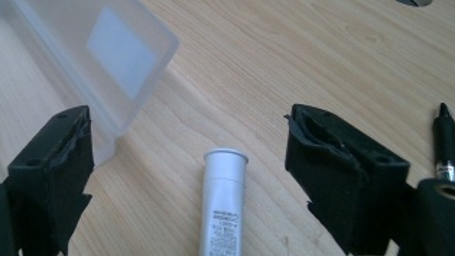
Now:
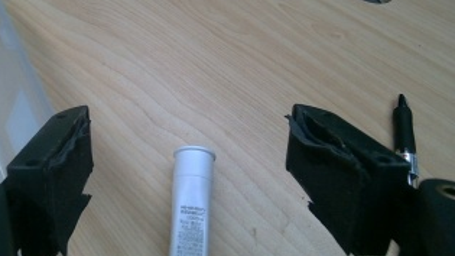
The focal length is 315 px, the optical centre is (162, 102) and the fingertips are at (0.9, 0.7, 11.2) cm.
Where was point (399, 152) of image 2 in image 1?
[440, 165]
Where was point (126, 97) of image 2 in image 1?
[153, 94]
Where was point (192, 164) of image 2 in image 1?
[225, 167]
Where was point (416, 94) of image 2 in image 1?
out of view
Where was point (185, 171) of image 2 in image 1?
[217, 174]
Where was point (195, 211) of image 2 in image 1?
[228, 217]
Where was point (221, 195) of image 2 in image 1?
[251, 201]
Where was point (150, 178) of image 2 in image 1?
[179, 180]
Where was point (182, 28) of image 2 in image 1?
[211, 25]
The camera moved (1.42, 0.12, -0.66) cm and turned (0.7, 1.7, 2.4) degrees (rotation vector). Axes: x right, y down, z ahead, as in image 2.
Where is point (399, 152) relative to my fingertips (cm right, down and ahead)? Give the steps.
In image 1: (440, 165)
Lens distortion: small
Without the rotation = (440, 165) rotated by (-0.7, -1.7, -2.4) degrees = (427, 156)
Parallax in x = 427 − 399 = 28 px
Pixels from centre = 427 − 162 = 265 px
Depth = (focal length × move right − pixels from centre × move ahead) ÷ parallax = (315 × 1.42 − 265 × (-0.66)) ÷ 28 = (447.3 − (-174.9)) ÷ 28 = 622.2 ÷ 28 = 22.2 cm
Right of the camera ≈ 16.9 cm
Down from the camera ≈ 3.6 cm
Offset = (right, down, depth) − fingertips = (16.9, 3.6, 22.2) − (0.9, 0.7, 11.2) = (16.0, 2.9, 11.0) cm
If I closed now, would that point be between the fingertips? no
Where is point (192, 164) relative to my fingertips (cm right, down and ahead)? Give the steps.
In image 1: (225, 167)
Lens distortion: small
Without the rotation = (225, 167) rotated by (-0.7, -1.7, -2.4) degrees = (218, 168)
Parallax in x = 218 − 192 = 26 px
Pixels from centre = 218 − 162 = 56 px
Depth = (focal length × move right − pixels from centre × move ahead) ÷ parallax = (315 × 1.42 − 56 × (-0.66)) ÷ 26 = (447.3 − (-36.96)) ÷ 26 = 484.26 ÷ 26 = 18.6 cm
Right of the camera = (x − centre x) × depth ÷ focal length = (192 − 162) × 18.6 ÷ 315 = 1.8 cm
Down from the camera = (y − centre y) × depth ÷ focal length = (164 − 102) × 18.6 ÷ 315 = 3.7 cm
Offset = (right, down, depth) − fingertips = (1.8, 3.7, 18.6) − (0.9, 0.7, 11.2) = (0.9, 3.0, 7.4) cm
If I closed now, would that point be between the fingertips? no
